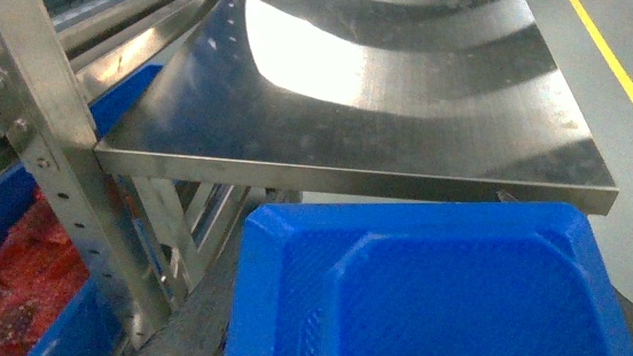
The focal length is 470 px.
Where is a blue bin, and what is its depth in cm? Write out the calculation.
Location: (422, 288)
Endpoints: (236, 289), (612, 289)
Apparent size = 612 - 236 = 376 px
True size ≈ 5.2 cm
Distance from the camera = focal length * true size / apparent size = 470 * 5.2 / 376 = 6.5 cm
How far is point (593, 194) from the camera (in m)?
0.45
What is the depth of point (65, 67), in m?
0.45
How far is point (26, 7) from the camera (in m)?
0.40
